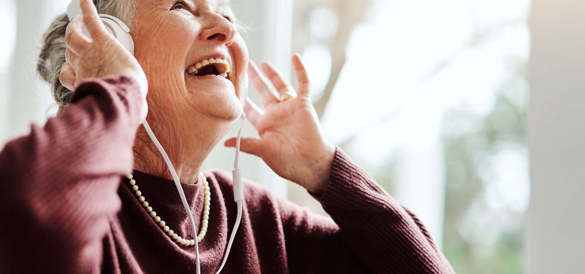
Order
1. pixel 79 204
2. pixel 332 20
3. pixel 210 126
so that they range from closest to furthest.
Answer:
pixel 79 204
pixel 210 126
pixel 332 20

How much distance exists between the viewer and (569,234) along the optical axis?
3.70ft

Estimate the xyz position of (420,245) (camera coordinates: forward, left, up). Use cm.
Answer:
(113, -22, -19)

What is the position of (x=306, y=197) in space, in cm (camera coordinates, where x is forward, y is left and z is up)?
(276, -6, -25)

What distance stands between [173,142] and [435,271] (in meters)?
0.49

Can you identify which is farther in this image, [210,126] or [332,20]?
[332,20]

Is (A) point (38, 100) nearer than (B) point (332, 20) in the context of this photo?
Yes

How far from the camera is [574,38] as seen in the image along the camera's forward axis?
116 centimetres

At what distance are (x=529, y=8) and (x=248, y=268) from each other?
2.24ft

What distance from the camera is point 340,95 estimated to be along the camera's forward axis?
2407 mm

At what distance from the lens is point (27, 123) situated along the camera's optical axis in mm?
2043

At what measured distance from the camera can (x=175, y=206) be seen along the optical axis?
104 cm

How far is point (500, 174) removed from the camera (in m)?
5.32

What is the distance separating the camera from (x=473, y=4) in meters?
3.41

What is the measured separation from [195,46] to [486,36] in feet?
9.08

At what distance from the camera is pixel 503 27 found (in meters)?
3.61

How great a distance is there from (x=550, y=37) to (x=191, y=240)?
71 centimetres

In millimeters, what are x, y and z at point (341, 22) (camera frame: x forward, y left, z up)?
(3105, -227, 532)

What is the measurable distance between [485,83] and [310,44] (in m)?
1.15

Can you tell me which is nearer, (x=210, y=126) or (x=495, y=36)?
(x=210, y=126)

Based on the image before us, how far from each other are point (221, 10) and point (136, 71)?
0.31 meters

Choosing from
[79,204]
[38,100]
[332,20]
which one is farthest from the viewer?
[332,20]

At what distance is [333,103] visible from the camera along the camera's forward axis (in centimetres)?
236
